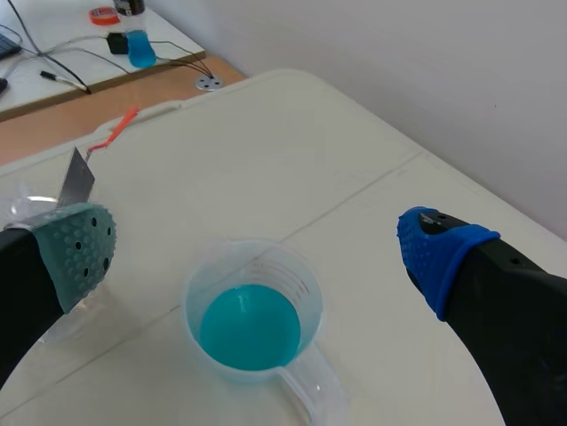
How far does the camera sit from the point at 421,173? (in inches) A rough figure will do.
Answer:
The point at 421,173 lies at roughly 17 in from the camera.
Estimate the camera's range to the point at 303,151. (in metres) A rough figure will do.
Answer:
Seen from the camera, the point at 303,151 lies at a depth of 0.45 m.
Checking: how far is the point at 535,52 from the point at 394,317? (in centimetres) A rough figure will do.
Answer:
A string stretched from the point at 535,52 to the point at 394,317 would measure 38 cm.
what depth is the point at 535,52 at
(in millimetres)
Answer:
The point at 535,52 lies at roughly 421 mm from the camera.
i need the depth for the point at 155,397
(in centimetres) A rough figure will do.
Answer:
The camera is separated from the point at 155,397 by 26 cm.
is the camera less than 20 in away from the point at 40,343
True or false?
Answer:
true
